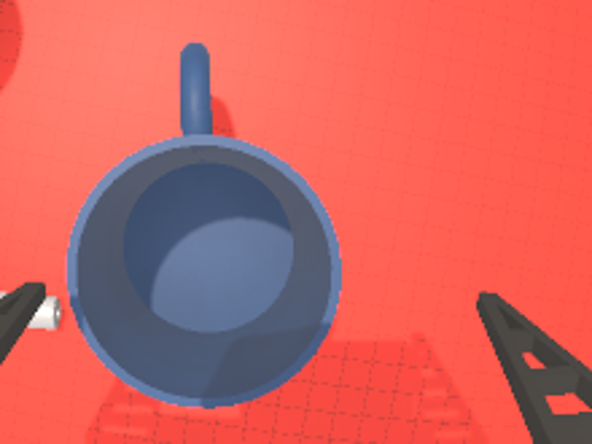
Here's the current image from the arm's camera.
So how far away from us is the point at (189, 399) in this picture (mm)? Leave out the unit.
194
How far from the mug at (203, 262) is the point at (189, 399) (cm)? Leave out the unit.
10.5
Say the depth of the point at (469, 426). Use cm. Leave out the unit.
31.4
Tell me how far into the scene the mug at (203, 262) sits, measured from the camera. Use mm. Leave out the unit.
293
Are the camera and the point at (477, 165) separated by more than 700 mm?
nope
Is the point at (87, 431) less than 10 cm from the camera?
nope
